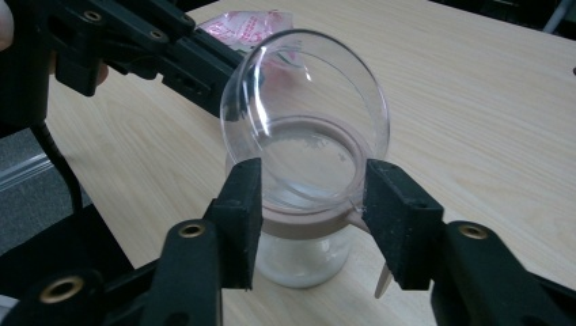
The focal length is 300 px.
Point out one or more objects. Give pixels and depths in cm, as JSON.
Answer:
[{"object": "pinkish-brown collar", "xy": [306, 226], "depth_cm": 13.7}]

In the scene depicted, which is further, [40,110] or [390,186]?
[40,110]

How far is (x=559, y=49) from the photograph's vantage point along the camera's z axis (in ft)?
1.322

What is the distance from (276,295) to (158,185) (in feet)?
0.477

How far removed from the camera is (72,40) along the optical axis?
116 mm

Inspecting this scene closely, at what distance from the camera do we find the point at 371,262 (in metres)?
0.214

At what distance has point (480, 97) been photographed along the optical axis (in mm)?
337

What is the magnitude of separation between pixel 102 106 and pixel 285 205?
1.027ft

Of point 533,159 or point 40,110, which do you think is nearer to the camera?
point 40,110

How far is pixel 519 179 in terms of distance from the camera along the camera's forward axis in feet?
0.851

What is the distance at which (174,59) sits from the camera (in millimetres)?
131

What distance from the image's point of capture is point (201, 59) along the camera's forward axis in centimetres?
13.1

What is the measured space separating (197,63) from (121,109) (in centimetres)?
25.9

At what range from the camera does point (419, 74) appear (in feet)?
1.216

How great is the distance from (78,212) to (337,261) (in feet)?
1.010

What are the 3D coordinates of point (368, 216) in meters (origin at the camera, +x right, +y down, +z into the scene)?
(0.026, 0.018, 0.096)

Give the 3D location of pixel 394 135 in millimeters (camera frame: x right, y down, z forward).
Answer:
(109, -28, 300)
